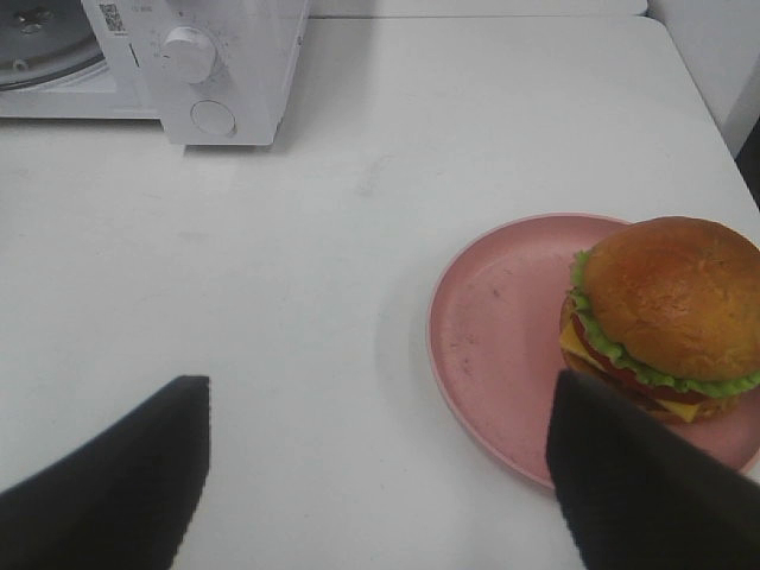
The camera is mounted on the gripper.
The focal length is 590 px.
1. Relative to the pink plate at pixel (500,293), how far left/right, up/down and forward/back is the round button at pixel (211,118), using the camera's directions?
22.5 centimeters to the left / 14.3 centimeters up / 8.0 centimeters forward
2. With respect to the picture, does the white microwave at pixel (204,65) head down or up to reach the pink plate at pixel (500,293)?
down
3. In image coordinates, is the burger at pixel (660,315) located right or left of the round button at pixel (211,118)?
right
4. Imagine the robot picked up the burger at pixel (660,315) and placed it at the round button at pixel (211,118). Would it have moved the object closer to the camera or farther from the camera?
farther
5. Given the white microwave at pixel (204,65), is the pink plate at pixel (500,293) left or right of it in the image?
right
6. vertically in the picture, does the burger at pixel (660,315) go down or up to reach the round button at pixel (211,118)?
up
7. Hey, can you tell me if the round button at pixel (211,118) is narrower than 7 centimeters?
yep
